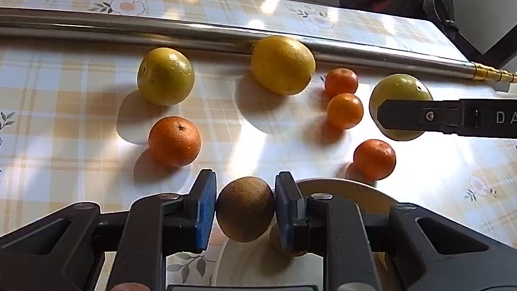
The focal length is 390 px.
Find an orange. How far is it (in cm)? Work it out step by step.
Location: (174, 140)
Edges: (148, 141), (201, 141)
Span in the image = 201 - 148 = 53 px
Real span ~ 3.8 cm
Depth = focal length * real span / span in the image = 390 * 3.8 / 53 = 28.0 cm
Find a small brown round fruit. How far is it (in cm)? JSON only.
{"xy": [245, 205], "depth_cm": 13.3}
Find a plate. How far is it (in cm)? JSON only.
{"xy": [254, 263], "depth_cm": 22.9}
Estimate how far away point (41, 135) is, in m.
0.255
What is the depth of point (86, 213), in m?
0.091
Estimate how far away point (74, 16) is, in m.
0.325
